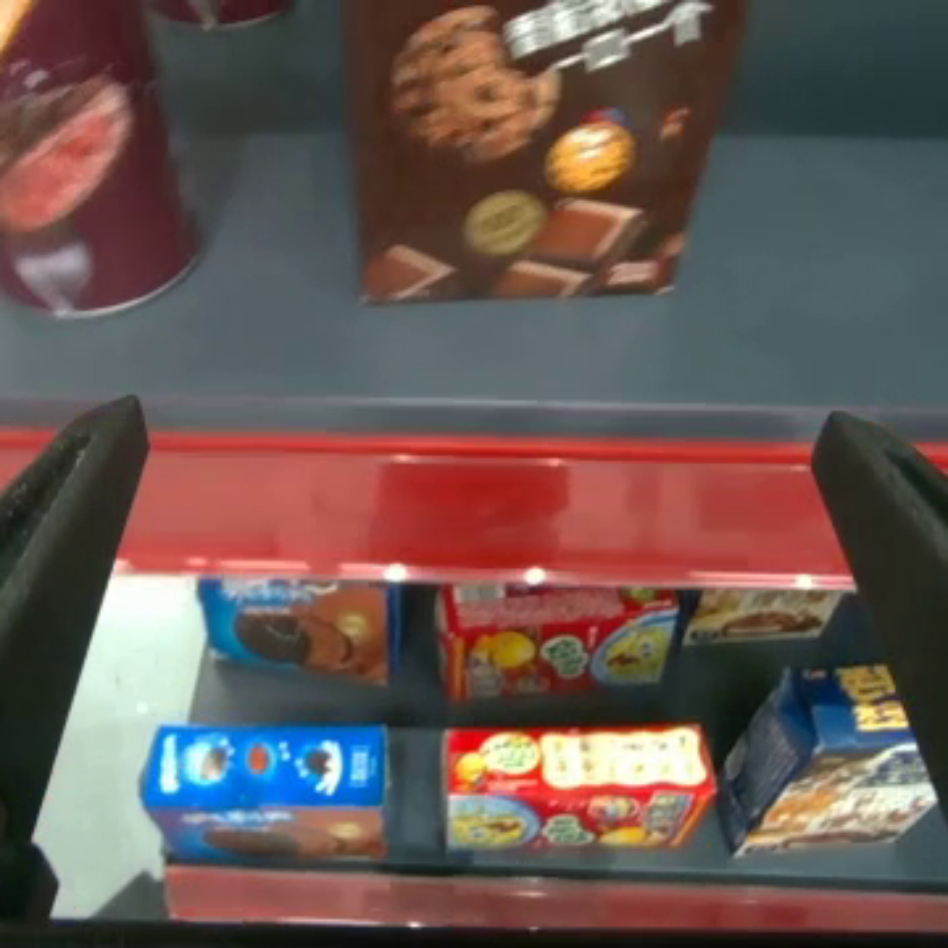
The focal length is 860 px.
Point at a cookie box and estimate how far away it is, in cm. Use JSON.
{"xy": [530, 146], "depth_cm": 20.5}
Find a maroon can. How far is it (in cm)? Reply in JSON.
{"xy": [56, 146], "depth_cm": 20.0}
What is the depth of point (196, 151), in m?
0.292
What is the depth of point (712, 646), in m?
0.610
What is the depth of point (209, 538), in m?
0.229
